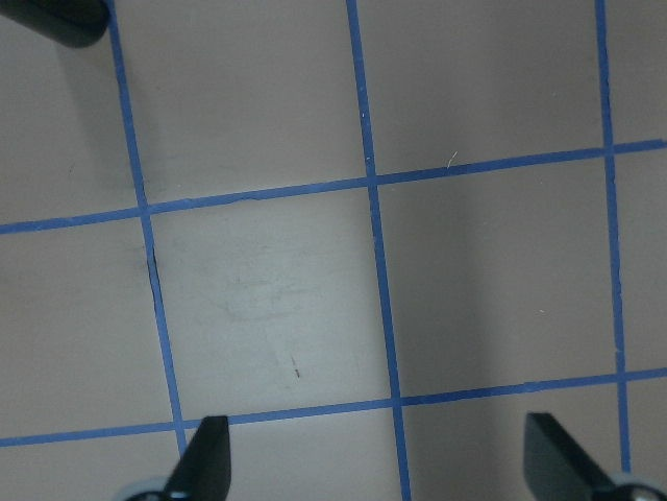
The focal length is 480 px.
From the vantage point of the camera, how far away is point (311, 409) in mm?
527

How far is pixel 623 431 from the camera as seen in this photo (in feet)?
1.702

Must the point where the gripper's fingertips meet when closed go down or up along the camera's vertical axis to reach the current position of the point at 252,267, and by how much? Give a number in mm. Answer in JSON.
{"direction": "up", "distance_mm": 39}

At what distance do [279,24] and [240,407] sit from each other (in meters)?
0.404

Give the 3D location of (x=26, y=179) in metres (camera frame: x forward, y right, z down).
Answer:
(0.507, -0.329, -0.074)

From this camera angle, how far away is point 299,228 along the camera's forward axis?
50.5 centimetres

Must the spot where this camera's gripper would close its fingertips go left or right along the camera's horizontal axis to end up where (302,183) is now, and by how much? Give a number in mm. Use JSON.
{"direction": "left", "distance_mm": 48}

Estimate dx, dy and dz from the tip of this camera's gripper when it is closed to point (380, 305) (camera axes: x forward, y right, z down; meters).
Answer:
(0.351, 0.034, 0.001)

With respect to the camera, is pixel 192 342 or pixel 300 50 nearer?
pixel 300 50

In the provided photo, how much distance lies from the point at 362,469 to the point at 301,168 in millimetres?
334

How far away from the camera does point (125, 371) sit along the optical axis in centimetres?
52.7

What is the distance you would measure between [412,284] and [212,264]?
21.3 cm

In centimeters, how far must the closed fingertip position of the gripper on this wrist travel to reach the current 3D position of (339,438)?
39.8

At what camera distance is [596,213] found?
49.4 centimetres

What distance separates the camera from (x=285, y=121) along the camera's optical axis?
493 millimetres

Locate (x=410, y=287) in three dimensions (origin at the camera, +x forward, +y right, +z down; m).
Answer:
(0.508, 0.076, 0.040)

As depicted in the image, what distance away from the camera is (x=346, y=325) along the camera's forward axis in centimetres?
51.5

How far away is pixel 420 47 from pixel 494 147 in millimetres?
125

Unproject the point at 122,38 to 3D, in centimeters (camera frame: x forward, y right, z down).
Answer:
(48.9, -21.9, -21.5)

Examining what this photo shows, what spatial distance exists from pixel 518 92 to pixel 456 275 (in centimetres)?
19.4

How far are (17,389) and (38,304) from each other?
10.2 centimetres

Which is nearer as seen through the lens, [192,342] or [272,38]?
[272,38]

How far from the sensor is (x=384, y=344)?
516 millimetres

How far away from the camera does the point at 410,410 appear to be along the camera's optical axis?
52.3cm
